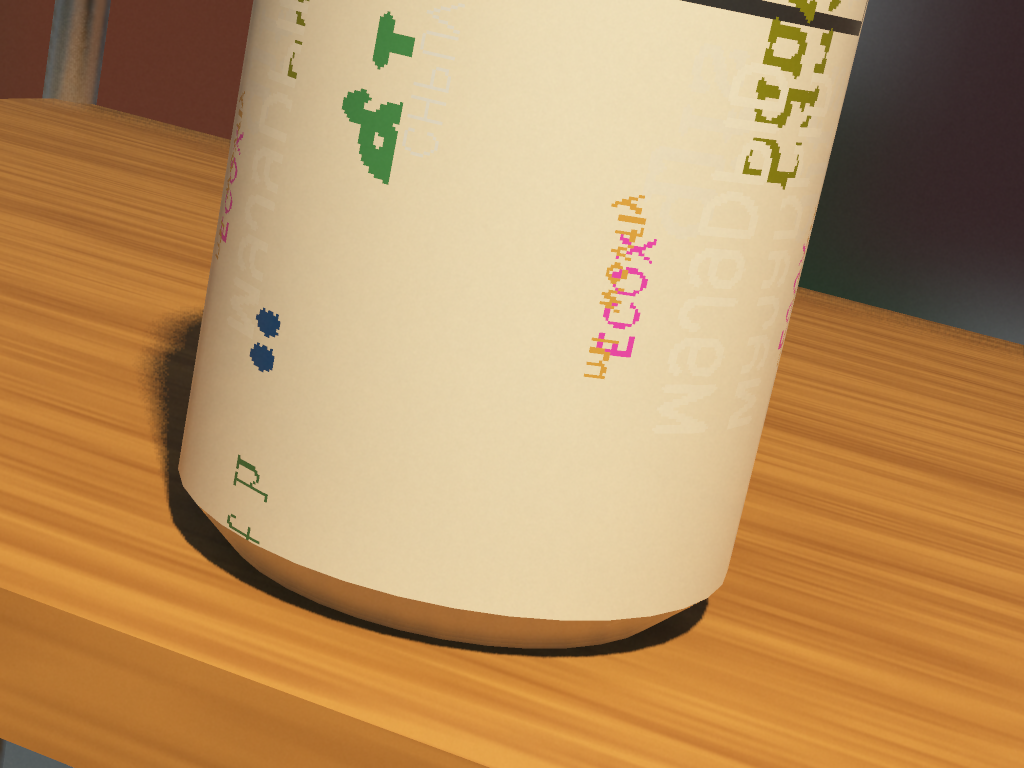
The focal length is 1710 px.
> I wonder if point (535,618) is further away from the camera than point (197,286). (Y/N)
N
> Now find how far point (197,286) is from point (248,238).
14.0 cm
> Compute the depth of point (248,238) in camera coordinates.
17.6 cm
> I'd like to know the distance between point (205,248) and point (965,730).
20.8 cm
